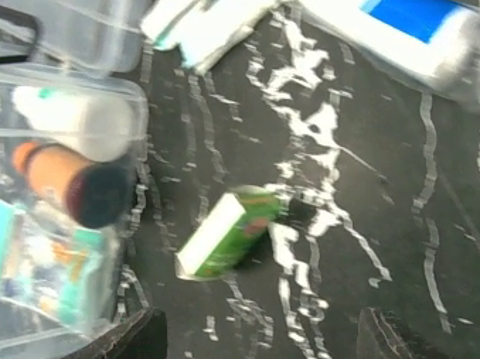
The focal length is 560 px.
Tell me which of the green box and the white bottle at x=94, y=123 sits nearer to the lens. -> the green box
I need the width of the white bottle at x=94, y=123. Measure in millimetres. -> about 36 millimetres
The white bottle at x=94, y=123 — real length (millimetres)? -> about 68 millimetres
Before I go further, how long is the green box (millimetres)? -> about 68 millimetres
